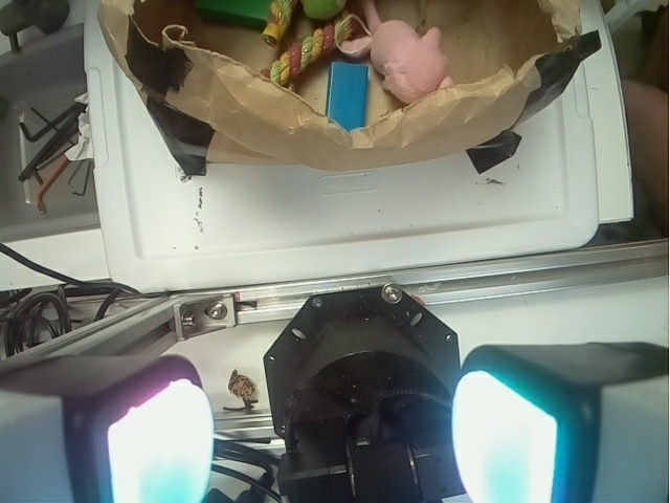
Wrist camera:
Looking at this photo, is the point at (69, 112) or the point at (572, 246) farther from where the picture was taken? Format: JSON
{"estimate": "point at (69, 112)"}
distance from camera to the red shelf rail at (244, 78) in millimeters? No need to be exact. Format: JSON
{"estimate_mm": null}
